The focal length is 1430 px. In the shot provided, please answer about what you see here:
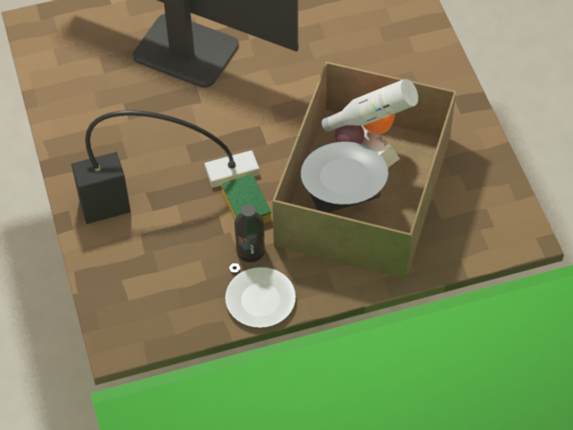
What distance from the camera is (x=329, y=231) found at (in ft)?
9.910

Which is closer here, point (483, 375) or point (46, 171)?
point (483, 375)

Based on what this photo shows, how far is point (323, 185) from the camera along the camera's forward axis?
10.051ft

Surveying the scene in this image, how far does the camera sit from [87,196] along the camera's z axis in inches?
121.44

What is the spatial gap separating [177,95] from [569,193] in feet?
4.558

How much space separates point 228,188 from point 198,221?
99 mm

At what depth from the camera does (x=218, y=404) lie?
245.6 centimetres

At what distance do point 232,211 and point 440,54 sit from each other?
0.678 metres

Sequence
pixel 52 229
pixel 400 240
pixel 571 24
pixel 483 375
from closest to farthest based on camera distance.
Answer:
pixel 483 375 → pixel 400 240 → pixel 52 229 → pixel 571 24

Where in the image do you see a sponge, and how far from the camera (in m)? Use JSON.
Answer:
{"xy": [246, 196], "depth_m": 3.164}

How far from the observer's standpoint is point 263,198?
3.160 meters

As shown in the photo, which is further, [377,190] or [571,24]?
[571,24]

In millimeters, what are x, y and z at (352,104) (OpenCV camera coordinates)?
(142, -239, 3089)

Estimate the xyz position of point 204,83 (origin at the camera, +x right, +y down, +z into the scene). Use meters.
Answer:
(-0.194, -0.311, 3.383)

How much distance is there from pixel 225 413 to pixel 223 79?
1.130 metres

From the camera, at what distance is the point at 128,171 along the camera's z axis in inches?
127.95

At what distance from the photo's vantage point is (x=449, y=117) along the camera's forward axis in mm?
3143

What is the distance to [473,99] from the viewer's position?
3.359m
